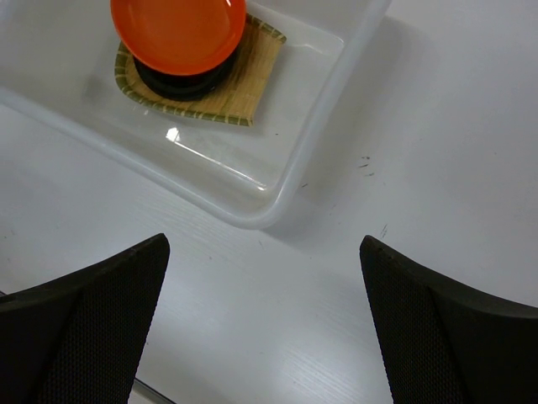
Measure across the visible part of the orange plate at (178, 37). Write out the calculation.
Real span ≈ 13.4 cm
Opposite edges: (120, 37), (240, 37)
Apparent span = 240 - 120 = 120 px
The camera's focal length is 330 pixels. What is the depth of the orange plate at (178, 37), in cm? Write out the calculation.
Depth = focal length · real span / apparent span = 330 · 13.4 / 120 = 36.9 cm
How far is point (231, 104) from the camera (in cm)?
41.9
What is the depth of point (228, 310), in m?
0.440
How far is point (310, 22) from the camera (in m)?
0.437
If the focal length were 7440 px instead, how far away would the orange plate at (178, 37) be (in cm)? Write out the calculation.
Depth = focal length · real span / apparent span = 7440 · 13.4 / 120 = 830.8 cm
